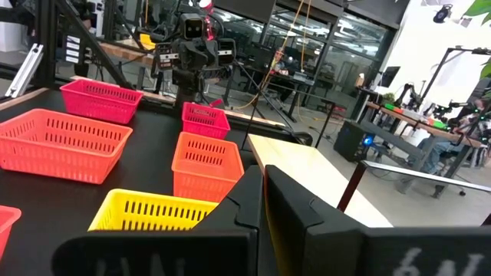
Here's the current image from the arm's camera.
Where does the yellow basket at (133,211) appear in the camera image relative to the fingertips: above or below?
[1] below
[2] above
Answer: [1] below
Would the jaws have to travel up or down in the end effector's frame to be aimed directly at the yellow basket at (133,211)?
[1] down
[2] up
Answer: [1] down
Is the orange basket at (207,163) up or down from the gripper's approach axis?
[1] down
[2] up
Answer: [1] down
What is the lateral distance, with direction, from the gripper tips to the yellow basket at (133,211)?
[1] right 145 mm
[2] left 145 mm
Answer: [2] left 145 mm
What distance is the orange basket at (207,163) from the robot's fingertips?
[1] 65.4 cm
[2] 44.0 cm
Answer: [2] 44.0 cm
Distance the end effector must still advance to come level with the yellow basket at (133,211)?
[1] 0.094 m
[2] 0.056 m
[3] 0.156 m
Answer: [3] 0.156 m
